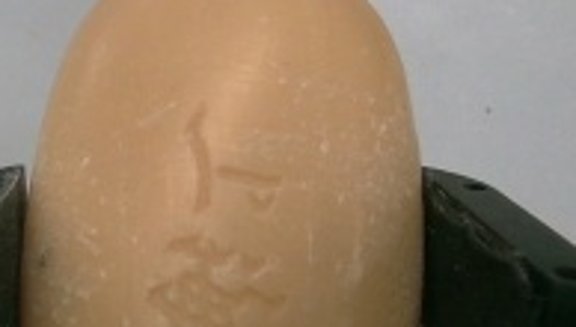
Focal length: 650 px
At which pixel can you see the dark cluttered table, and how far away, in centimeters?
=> no dark cluttered table in view
